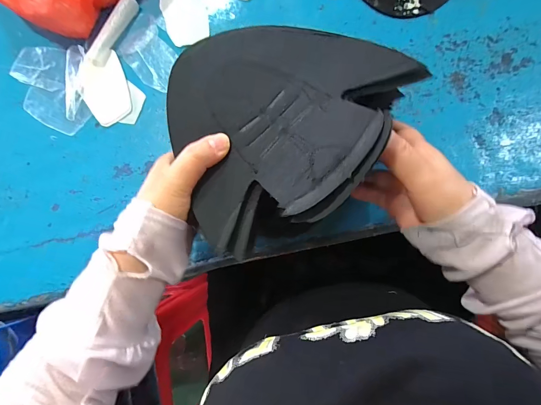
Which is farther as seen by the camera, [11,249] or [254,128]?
[11,249]

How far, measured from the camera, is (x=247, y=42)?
26.8 cm

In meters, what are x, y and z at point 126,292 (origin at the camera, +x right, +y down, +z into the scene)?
(-0.107, 0.067, 0.225)

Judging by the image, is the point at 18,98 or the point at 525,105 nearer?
the point at 525,105

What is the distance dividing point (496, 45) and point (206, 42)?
325mm

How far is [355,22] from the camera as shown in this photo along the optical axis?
1.202 feet

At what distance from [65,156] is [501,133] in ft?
1.677

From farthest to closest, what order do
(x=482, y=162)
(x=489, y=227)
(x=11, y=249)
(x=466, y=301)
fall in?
1. (x=11, y=249)
2. (x=482, y=162)
3. (x=466, y=301)
4. (x=489, y=227)

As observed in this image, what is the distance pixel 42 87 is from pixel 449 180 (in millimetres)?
471

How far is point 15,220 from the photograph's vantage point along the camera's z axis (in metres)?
0.372

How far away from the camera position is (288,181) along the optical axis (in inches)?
8.59

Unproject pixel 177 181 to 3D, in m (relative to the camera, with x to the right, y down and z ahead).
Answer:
(-0.070, -0.016, 0.228)

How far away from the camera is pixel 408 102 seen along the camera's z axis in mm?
345

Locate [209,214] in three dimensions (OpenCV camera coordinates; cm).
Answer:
(-4.8, 1.0, 23.9)

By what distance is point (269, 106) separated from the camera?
0.812 feet

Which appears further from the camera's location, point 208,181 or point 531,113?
point 531,113

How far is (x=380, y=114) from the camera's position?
7.75 inches

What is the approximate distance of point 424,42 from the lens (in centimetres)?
35.2

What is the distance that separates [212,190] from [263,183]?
1.72 inches

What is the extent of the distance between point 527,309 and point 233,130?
10.19 inches

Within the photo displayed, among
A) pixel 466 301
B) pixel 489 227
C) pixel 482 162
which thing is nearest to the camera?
pixel 489 227

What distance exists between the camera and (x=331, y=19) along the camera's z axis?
37.0 centimetres

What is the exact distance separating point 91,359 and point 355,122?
24.6cm
